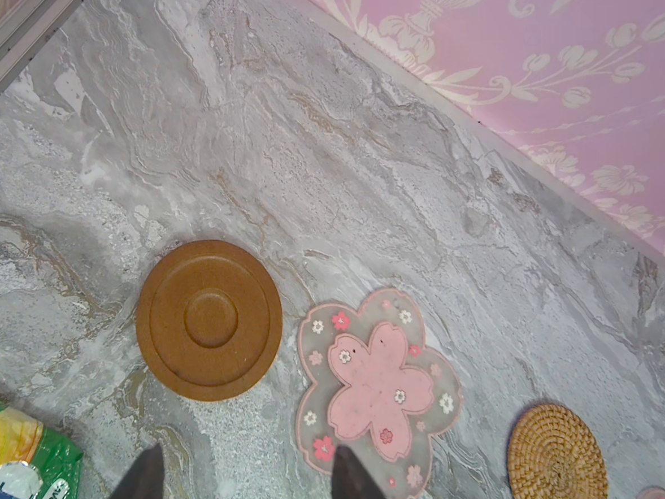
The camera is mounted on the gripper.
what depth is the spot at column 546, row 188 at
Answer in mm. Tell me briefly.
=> Looking through the camera, the spot at column 546, row 188 is about 486 mm away.
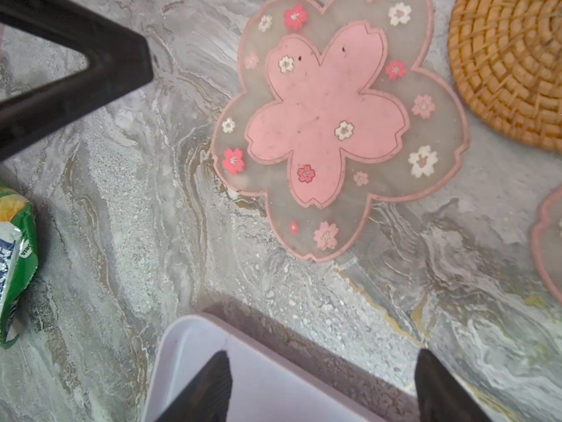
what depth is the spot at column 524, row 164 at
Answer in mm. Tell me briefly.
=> Looking through the camera, the spot at column 524, row 164 is about 112 mm away.
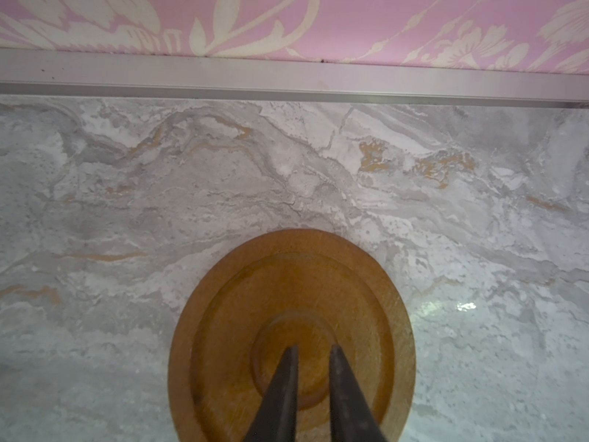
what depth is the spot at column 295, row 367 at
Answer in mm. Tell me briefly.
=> Looking through the camera, the spot at column 295, row 367 is about 84 mm away.
